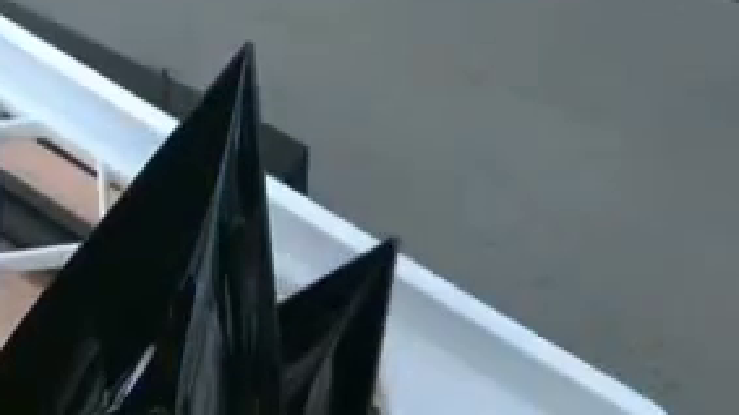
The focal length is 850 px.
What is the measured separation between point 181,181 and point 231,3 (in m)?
1.515

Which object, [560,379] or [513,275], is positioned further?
[513,275]

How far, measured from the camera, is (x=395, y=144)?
1.423 m

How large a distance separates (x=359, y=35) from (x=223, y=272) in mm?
1470

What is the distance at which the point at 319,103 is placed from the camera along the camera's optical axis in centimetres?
146.1

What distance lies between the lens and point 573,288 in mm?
1299

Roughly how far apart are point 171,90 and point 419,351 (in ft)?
2.330

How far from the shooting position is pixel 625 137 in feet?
4.862

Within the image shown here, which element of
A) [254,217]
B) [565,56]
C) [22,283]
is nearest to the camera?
[254,217]

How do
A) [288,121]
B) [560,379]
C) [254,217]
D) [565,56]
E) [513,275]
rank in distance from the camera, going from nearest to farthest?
[254,217], [560,379], [513,275], [288,121], [565,56]

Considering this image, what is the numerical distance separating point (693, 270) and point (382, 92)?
547mm

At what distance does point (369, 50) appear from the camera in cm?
154.4

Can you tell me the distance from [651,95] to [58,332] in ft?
4.953

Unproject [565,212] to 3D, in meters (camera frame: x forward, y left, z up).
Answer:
(1.380, -0.287, -0.012)

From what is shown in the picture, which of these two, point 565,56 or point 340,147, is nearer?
point 340,147

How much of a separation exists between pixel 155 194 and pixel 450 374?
67 mm

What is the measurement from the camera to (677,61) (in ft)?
5.219

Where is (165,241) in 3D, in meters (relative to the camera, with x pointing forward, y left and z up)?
(0.129, 0.031, -0.005)

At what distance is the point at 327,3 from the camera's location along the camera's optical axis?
1.607 meters

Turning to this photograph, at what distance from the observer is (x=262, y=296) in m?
0.122

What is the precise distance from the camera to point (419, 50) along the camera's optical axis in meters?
1.555

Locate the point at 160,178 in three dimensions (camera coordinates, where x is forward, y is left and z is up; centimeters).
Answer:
(12.9, 3.2, 0.5)

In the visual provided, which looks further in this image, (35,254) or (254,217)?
(35,254)
